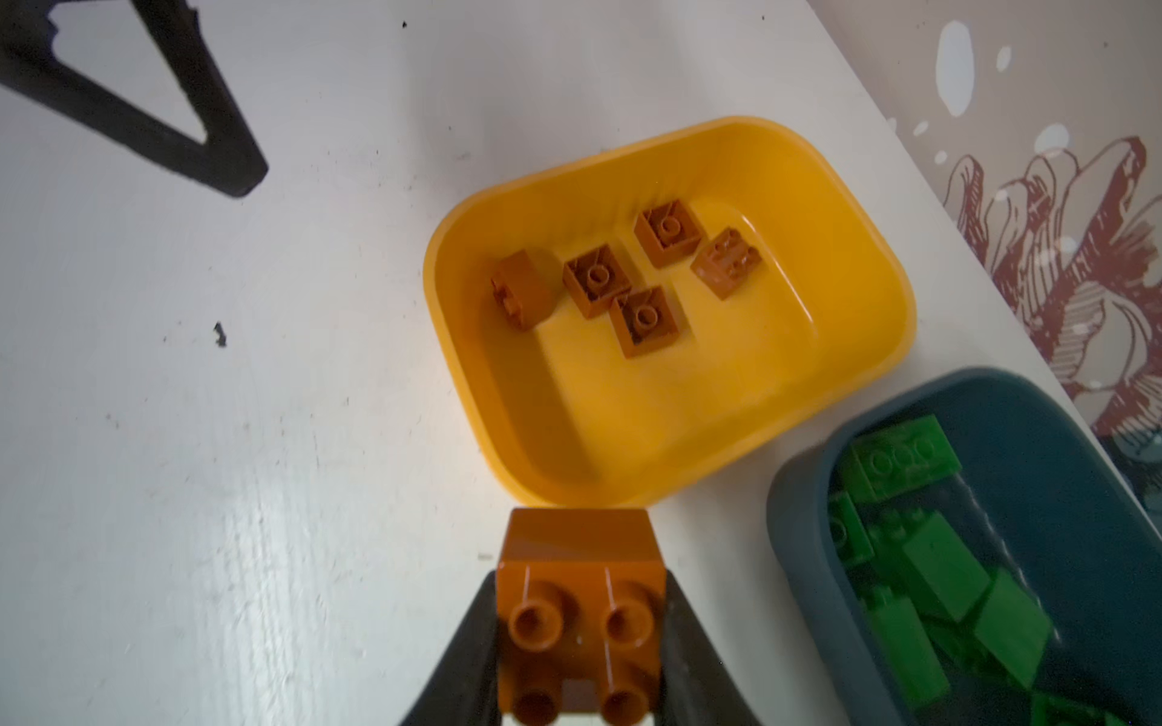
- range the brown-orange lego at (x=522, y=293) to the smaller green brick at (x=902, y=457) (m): 0.239
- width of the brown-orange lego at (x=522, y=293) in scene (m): 0.028
